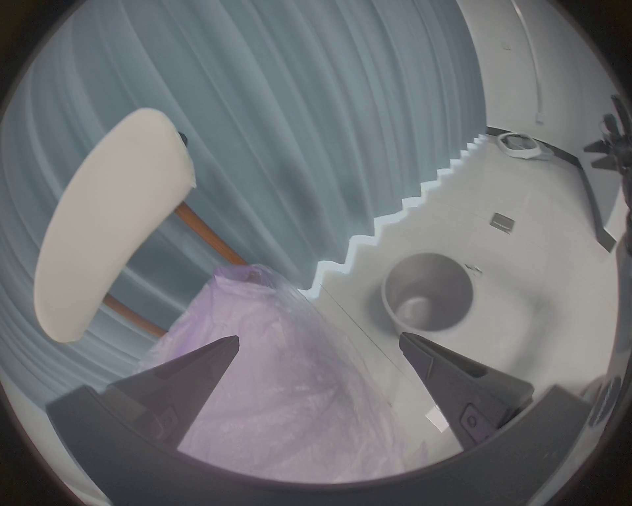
camera to pixel <279, 214> distance pls
a. 11.9in b. 22.7in
b.
Can you see whether pixel <357, 359> or pixel <372, 257> is farther from the camera?
a. pixel <357, 359> b. pixel <372, 257>
b.
Give me the depth of pixel <436, 282>.
a. 6.0in b. 8.6in c. 18.2in d. 12.5in
c.
